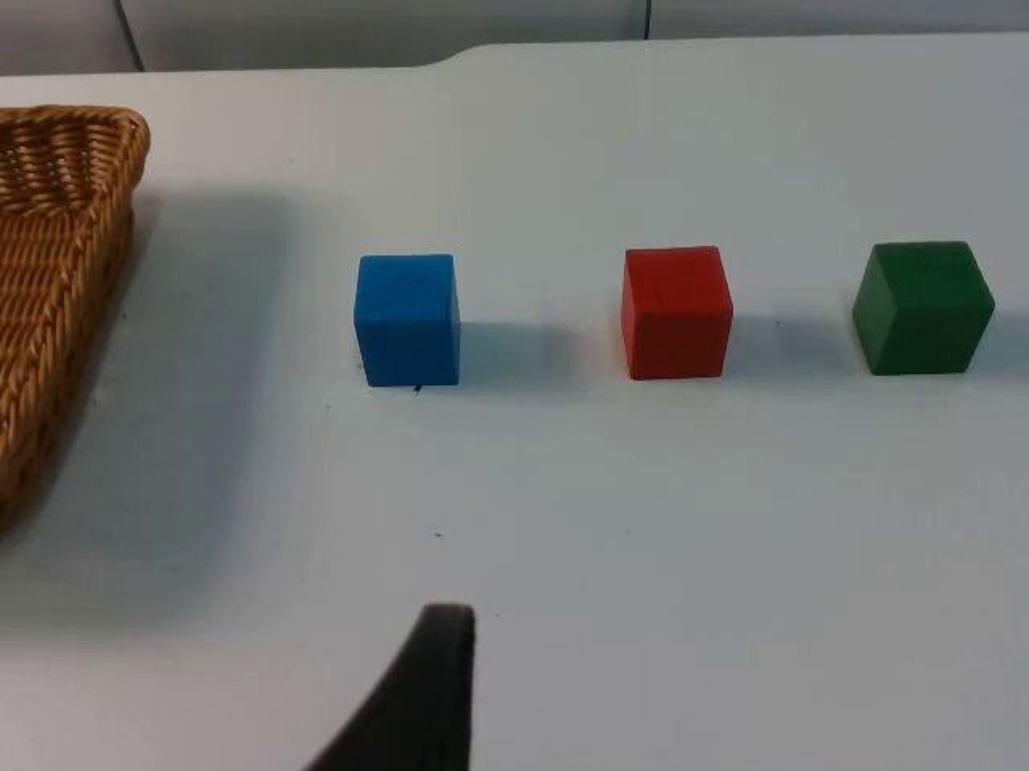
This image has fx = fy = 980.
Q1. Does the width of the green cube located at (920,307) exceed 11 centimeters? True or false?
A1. false

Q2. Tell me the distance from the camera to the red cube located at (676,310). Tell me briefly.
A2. 49.2 centimeters from the camera.

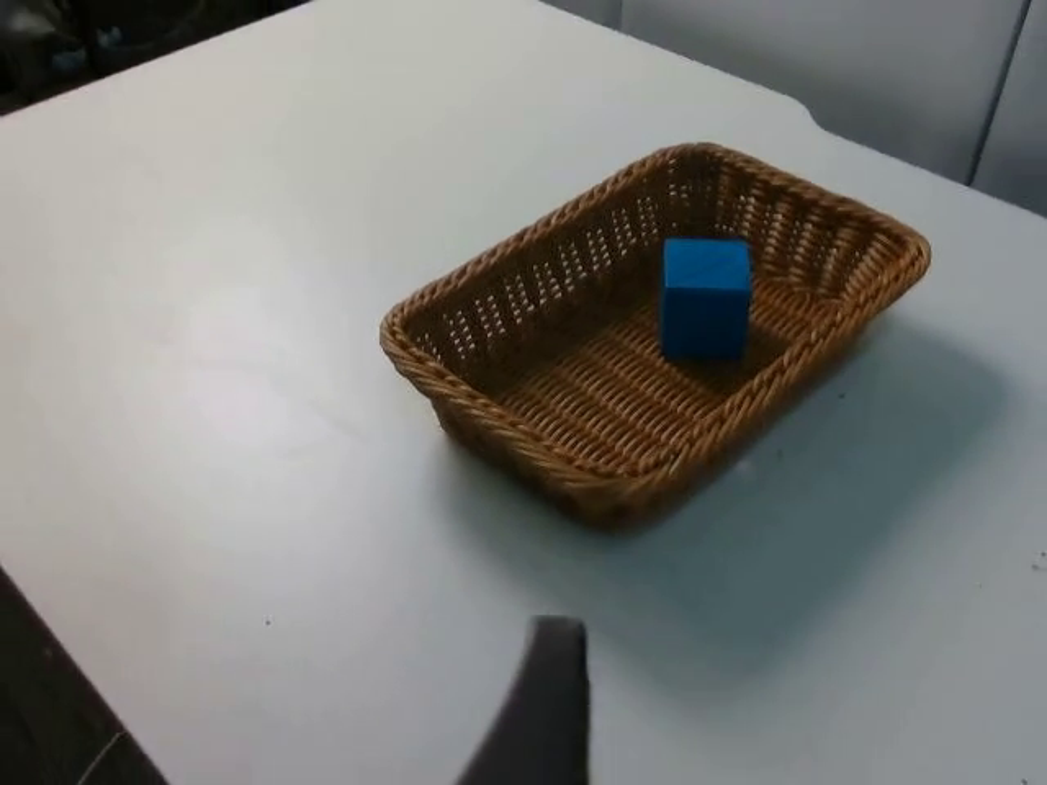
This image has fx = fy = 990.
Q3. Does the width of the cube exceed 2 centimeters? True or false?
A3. true

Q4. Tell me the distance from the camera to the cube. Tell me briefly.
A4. 58.8 centimeters from the camera.

